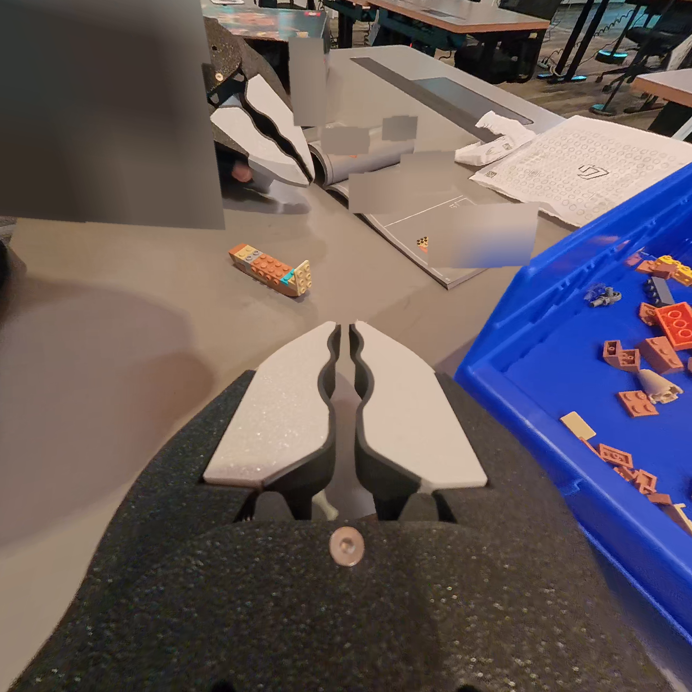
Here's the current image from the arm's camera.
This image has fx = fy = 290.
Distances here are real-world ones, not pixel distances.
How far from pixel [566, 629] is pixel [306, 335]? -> 0.097 m.
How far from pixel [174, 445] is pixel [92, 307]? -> 0.222 m.
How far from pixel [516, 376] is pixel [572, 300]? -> 0.059 m.
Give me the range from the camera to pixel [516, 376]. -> 0.195 m.
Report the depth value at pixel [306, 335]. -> 0.113 m.
